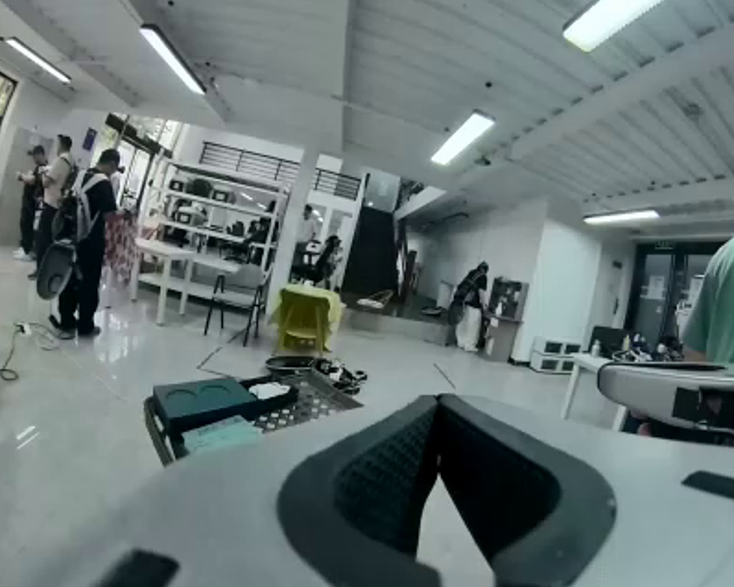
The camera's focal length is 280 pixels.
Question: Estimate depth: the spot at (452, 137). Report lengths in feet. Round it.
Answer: approx. 8 ft

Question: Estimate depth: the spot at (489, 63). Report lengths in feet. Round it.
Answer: approx. 5 ft

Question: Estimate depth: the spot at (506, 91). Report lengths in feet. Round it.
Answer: approx. 6 ft

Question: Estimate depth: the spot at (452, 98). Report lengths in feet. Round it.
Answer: approx. 7 ft

